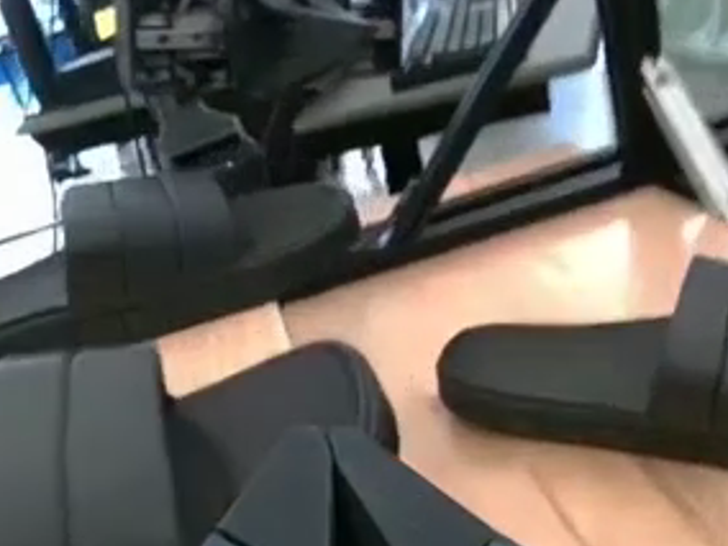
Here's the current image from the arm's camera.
| distance camera to the strap at <149, 226> (centimetres) | 35.4 |
| the strap at <149, 226> physical width (centimetres) | 7.4 |
